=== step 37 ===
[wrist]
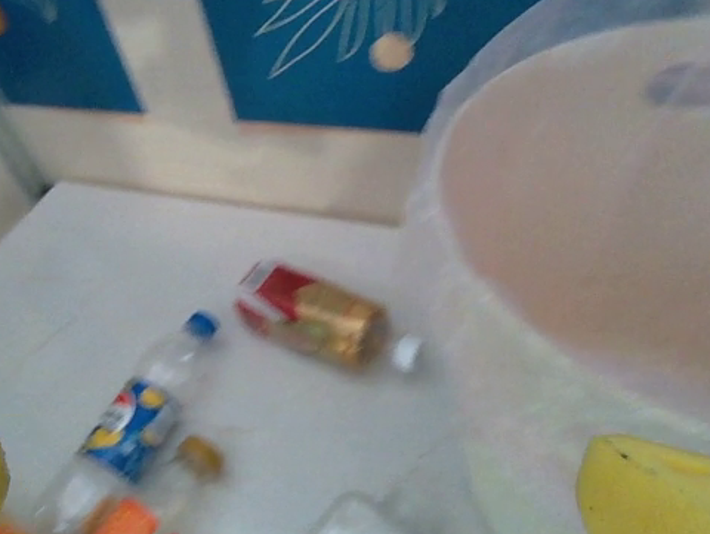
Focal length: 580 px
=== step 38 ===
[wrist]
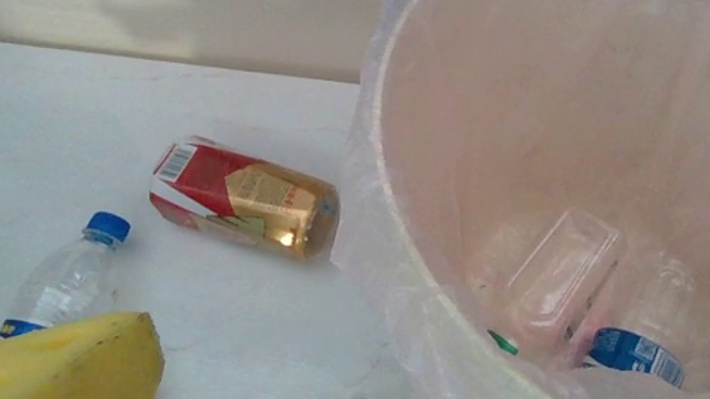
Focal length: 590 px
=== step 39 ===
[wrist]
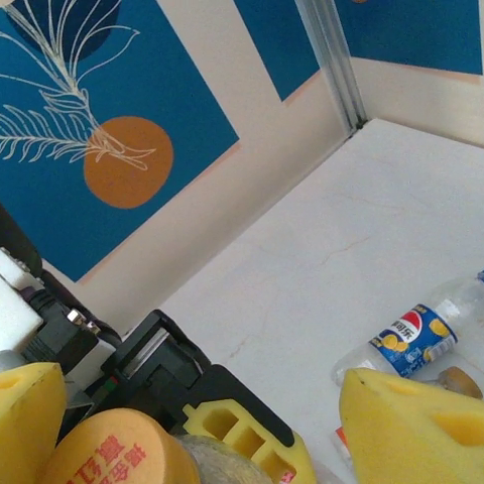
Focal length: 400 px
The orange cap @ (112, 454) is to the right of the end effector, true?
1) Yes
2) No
2) No
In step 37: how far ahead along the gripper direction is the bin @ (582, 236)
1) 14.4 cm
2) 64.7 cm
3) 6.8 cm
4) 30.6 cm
4) 30.6 cm
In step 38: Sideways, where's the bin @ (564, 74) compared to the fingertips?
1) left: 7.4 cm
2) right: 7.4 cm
2) right: 7.4 cm
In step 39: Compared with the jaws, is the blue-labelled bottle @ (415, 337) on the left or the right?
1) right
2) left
1) right
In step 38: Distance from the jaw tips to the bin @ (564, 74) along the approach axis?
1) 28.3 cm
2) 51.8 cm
1) 28.3 cm
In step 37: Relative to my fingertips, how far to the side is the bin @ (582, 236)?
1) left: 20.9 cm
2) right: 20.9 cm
2) right: 20.9 cm
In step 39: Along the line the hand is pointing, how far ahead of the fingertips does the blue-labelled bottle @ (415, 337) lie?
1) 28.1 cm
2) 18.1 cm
1) 28.1 cm
